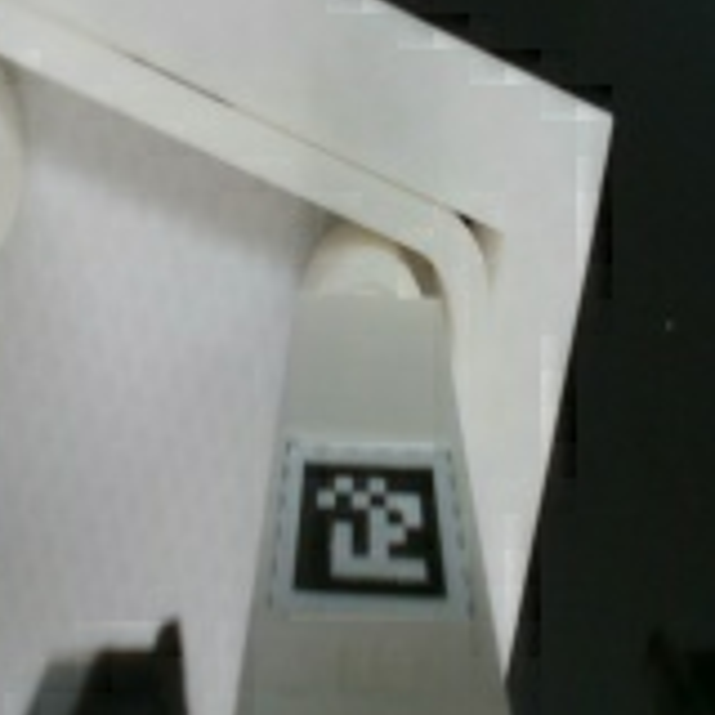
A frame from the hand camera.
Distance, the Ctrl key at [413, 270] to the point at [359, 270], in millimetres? Not found
